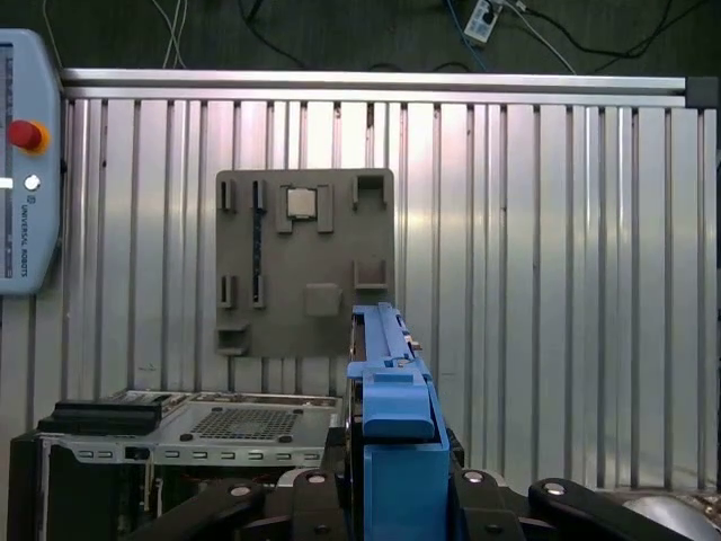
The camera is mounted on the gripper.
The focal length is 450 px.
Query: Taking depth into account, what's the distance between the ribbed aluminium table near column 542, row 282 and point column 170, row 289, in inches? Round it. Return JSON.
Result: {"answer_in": 17}
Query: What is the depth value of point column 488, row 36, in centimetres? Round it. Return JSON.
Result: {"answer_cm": 138}
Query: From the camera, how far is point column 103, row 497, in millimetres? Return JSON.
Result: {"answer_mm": 465}
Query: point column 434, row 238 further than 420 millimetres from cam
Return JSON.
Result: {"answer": true}
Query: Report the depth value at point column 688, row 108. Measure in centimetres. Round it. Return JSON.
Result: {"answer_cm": 54}
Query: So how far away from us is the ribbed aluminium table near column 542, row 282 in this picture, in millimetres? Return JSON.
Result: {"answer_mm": 530}
